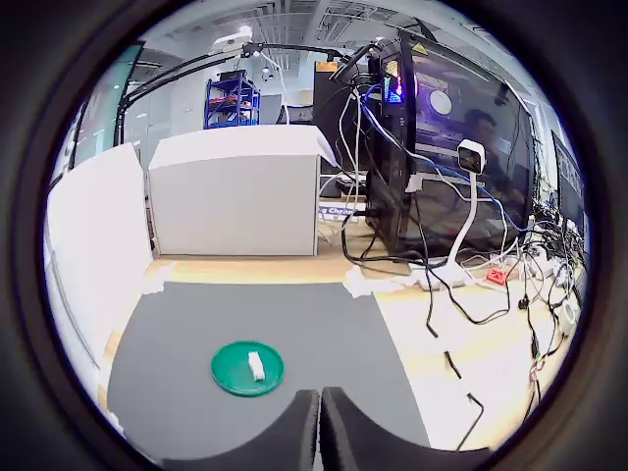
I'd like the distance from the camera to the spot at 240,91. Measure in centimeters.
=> 329.5cm
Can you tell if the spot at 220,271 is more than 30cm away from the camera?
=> yes
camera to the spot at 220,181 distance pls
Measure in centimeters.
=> 44.4cm
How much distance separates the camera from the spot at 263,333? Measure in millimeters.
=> 335mm
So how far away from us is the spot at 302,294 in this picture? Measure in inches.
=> 16.4in
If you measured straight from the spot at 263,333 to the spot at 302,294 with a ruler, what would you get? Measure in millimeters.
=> 101mm
